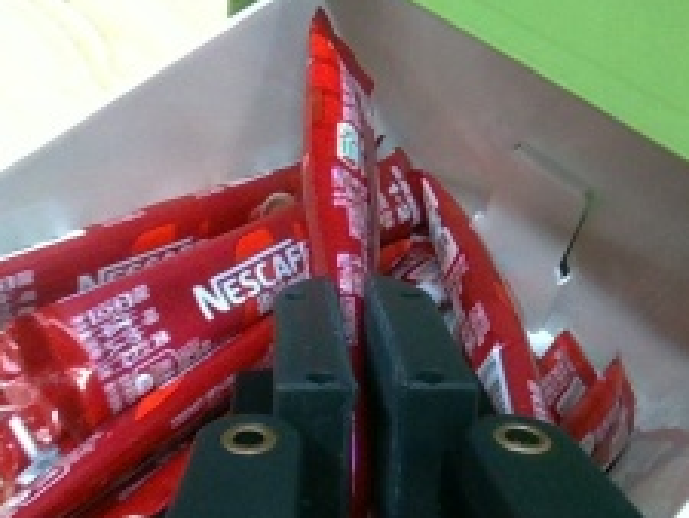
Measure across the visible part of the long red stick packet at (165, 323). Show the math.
Physical span: about 2.3 cm
Edge pixels: (133, 274), (192, 363)
Span in the image = sqrt((192 - 133)^2 + (363 - 274)^2) = 107 px
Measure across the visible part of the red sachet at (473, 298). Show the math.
Physical span: about 1.2 cm
Edge pixels: (454, 305), (506, 288)
Span in the image = sqrt((506 - 454)^2 + (305 - 288)^2) = 55 px
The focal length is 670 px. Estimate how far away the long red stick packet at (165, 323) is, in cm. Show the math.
Distance = focal length * physical span / span in the image = 670 * 2.3 / 107 = 14.4 cm
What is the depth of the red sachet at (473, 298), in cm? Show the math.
Distance = focal length * physical span / span in the image = 670 * 1.2 / 55 = 14.6 cm
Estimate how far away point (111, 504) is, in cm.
12.8
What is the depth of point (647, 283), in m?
0.179
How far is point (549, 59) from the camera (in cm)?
12.6
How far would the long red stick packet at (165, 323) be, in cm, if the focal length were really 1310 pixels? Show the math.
Distance = focal length * physical span / span in the image = 1310 * 2.3 / 107 = 28.2 cm
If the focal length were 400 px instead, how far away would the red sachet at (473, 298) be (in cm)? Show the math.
Distance = focal length * physical span / span in the image = 400 * 1.2 / 55 = 8.7 cm
